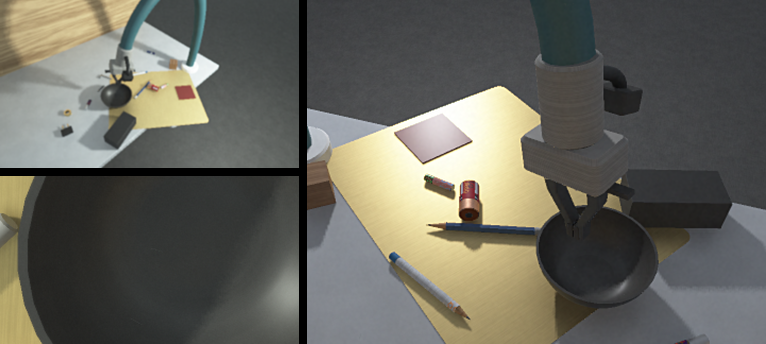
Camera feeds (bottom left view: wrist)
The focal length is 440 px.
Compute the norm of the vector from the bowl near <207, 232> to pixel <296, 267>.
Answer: 43mm
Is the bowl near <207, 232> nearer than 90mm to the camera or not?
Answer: no
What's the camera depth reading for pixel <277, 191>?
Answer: 187mm
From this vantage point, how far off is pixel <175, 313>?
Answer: 201mm
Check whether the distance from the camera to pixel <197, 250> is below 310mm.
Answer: yes
